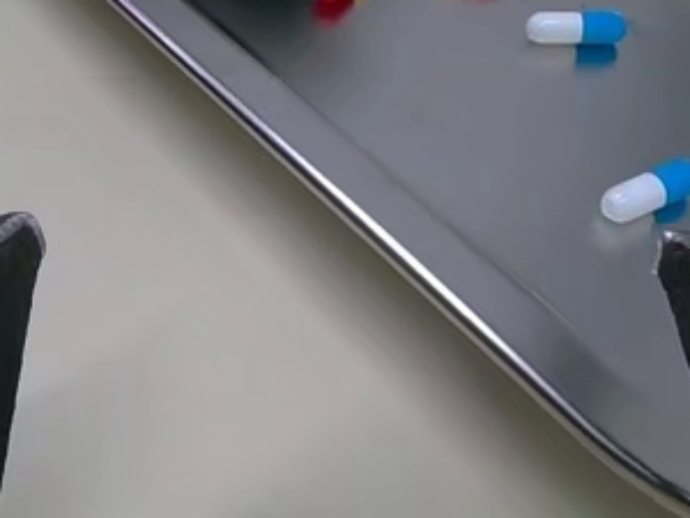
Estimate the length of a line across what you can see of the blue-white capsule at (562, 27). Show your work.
True span: about 2.3 cm
Edges: (527, 27), (626, 27)
Apparent span = 626 - 527 = 99 px
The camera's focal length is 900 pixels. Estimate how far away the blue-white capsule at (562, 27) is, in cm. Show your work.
Distance = focal length * true span / apparent span = 900 * 2.3 / 99 = 20.9 cm
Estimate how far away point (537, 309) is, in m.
0.133
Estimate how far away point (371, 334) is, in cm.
15.0
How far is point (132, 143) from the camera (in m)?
0.183
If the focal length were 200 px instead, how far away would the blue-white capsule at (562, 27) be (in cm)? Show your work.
Distance = focal length * true span / apparent span = 200 * 2.3 / 99 = 4.6 cm
